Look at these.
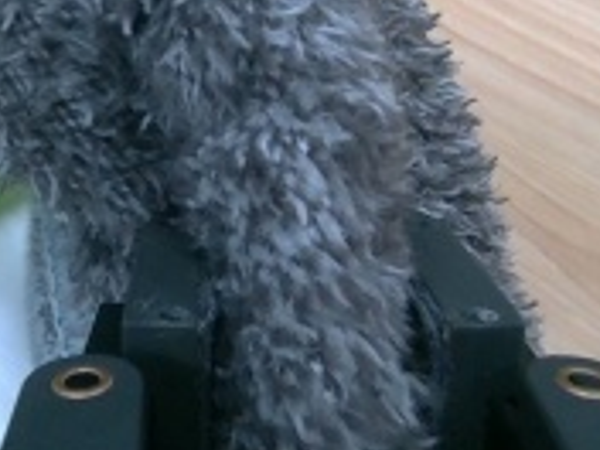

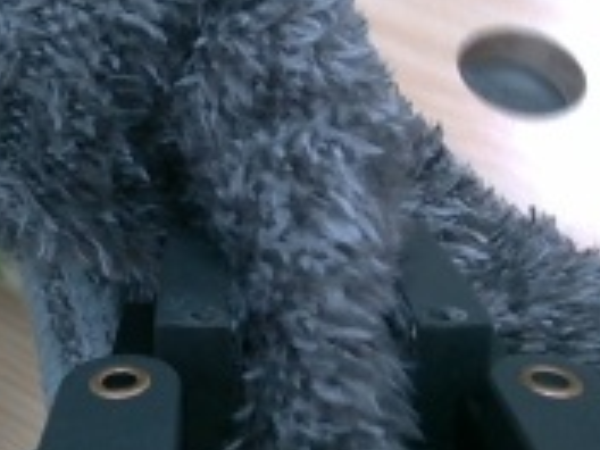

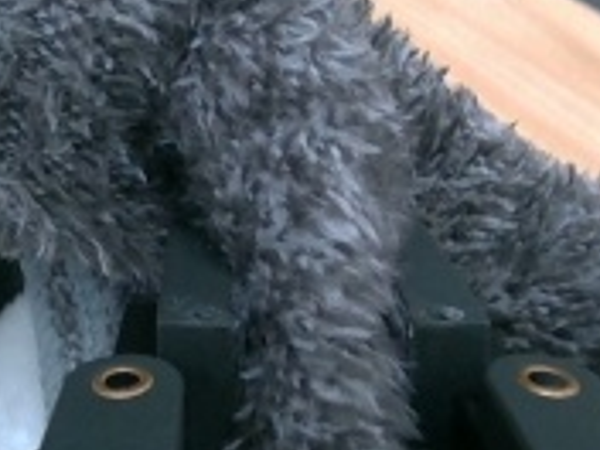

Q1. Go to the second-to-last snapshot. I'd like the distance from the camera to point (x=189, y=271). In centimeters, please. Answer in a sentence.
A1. The camera is 8.4 centimetres from point (x=189, y=271).

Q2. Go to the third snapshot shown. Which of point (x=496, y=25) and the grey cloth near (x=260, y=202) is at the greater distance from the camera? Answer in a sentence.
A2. Point (x=496, y=25), it's more distant.

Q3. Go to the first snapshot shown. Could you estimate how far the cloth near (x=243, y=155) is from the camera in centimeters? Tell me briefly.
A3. 8.1 centimetres from the camera.

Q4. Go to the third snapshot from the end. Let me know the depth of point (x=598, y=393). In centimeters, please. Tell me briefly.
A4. About 7.2 centimetres from the camera.

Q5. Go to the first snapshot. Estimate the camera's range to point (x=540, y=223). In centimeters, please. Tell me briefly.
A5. Estimated at 24.7 centimetres.

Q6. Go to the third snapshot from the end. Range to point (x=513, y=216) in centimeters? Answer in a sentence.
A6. It's roughly 24.8 centimetres from the lens.

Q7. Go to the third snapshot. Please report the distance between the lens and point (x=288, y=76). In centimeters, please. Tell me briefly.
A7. Approximately 8.9 centimetres.

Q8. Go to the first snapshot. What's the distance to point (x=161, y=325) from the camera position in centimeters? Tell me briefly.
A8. 7.2 centimetres or so.

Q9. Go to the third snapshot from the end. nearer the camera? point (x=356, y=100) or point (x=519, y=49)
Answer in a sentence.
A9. The nearer one is point (x=356, y=100).

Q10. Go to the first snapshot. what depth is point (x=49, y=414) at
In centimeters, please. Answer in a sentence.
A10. The camera is 6.3 centimetres from point (x=49, y=414).

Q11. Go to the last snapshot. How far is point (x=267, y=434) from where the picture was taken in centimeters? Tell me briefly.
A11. 7.4 centimetres.

